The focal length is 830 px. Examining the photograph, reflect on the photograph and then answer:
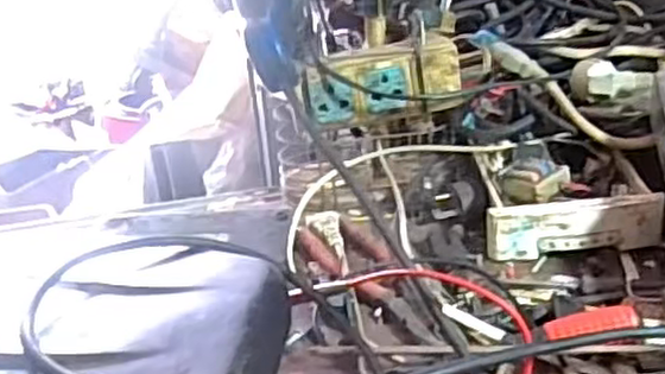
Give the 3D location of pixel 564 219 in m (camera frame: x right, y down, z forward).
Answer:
(0.172, 0.024, 0.609)

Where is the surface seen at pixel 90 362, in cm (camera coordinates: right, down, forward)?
(-11.0, 8.0, 38.6)

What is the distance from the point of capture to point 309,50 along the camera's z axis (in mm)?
638

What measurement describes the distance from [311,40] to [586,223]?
25.0 centimetres

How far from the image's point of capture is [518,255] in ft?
2.066

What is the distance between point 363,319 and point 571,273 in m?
0.164

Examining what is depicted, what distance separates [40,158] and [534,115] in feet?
6.083

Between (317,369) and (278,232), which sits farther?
(278,232)

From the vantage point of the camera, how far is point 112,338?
40.6cm

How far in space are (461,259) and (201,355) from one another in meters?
0.284

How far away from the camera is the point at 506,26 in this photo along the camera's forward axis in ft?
2.667

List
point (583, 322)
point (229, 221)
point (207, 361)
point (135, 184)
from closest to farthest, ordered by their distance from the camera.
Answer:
point (207, 361)
point (583, 322)
point (229, 221)
point (135, 184)

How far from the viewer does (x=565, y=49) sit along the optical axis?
743mm

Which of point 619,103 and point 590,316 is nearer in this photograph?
point 590,316

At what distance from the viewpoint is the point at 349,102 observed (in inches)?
25.30

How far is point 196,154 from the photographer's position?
2021mm

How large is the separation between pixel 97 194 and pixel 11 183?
31.0 cm

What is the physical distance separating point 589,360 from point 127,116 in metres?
2.120

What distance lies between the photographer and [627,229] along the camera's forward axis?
0.623 metres

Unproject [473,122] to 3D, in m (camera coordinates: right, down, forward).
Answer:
(0.124, -0.056, 0.725)

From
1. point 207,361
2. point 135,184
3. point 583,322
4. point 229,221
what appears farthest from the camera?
point 135,184

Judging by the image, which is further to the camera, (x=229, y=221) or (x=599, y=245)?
(x=229, y=221)

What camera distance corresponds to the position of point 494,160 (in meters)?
0.698
